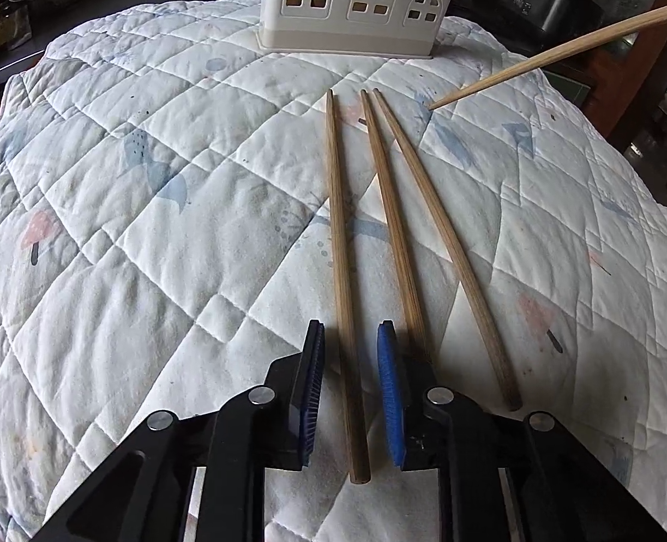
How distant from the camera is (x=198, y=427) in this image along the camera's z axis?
7.3 cm

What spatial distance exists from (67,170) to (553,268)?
0.312 m

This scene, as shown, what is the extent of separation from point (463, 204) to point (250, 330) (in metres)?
0.141

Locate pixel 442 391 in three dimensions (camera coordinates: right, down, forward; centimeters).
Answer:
(2.7, 3.1, 8.0)

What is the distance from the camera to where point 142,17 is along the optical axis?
306 mm

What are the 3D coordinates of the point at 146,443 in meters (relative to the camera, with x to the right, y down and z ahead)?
(-0.042, 0.039, 0.059)

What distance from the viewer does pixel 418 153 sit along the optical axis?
20.8cm

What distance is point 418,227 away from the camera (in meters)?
0.173

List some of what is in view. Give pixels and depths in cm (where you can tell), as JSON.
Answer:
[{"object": "quilt", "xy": [129, 275], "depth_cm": 13.3}, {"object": "stick", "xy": [566, 46]}]

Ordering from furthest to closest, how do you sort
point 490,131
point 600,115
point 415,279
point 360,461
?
point 600,115
point 490,131
point 415,279
point 360,461

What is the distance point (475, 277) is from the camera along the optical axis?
0.532 ft

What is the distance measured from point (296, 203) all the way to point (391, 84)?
17.2cm

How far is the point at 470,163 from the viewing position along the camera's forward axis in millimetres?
214

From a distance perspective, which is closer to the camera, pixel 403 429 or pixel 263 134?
pixel 403 429

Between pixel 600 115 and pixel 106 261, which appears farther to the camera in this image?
pixel 600 115

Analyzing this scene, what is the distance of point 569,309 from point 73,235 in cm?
27.7

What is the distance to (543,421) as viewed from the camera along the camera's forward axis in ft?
0.203

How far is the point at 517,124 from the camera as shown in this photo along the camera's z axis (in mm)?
268
